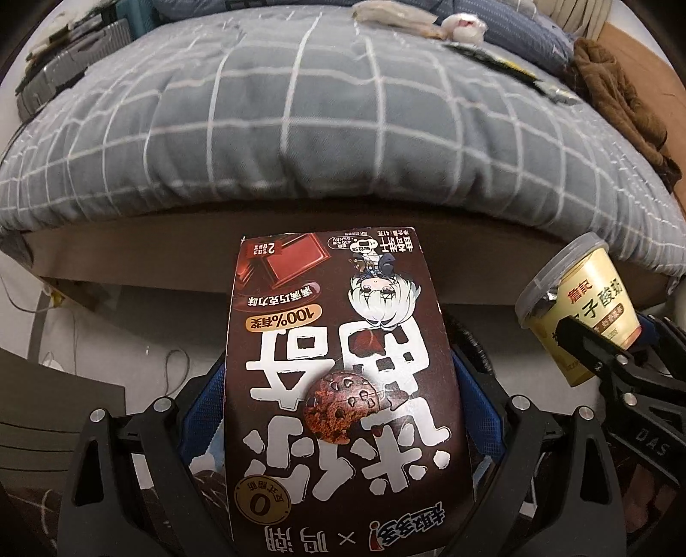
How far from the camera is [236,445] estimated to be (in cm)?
7.5

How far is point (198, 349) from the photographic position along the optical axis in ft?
1.746

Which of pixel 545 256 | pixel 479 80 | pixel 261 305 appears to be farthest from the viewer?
pixel 545 256

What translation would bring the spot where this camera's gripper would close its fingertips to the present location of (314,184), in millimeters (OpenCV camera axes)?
(-14, -88, 7)

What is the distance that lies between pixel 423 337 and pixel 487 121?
13.9 cm

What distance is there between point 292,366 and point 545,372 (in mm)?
761

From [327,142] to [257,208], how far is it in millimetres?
88

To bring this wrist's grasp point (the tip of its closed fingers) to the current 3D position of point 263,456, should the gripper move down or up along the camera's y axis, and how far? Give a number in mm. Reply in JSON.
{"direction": "down", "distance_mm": 25}

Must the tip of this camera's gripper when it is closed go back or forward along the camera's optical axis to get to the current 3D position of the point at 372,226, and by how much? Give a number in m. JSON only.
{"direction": "forward", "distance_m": 0.070}

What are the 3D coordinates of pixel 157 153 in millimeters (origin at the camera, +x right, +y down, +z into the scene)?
(-113, -80, 121)

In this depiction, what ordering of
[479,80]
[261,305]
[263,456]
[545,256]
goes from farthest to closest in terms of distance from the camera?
[545,256], [479,80], [261,305], [263,456]

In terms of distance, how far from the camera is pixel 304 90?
0.116 metres

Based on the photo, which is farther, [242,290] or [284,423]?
[242,290]

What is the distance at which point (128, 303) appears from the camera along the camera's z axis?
57.0 cm

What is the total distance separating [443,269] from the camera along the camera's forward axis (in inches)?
10.31

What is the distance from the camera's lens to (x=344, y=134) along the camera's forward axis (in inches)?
4.74

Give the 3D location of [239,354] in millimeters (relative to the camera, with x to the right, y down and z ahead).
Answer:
(-39, 29, 95)

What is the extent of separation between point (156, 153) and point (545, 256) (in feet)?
1.174

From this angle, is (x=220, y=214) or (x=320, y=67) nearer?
(x=320, y=67)

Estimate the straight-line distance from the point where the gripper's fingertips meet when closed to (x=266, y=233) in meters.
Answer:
0.126

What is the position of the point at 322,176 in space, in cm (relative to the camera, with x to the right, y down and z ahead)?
(-1.0, -5.6, 13.3)

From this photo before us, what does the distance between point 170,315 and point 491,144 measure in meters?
0.697

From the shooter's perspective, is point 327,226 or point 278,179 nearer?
point 278,179

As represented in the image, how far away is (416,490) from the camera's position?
65 mm

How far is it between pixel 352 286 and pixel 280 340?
37 millimetres

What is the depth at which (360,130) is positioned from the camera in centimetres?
12.0

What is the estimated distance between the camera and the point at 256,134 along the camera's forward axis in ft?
0.395
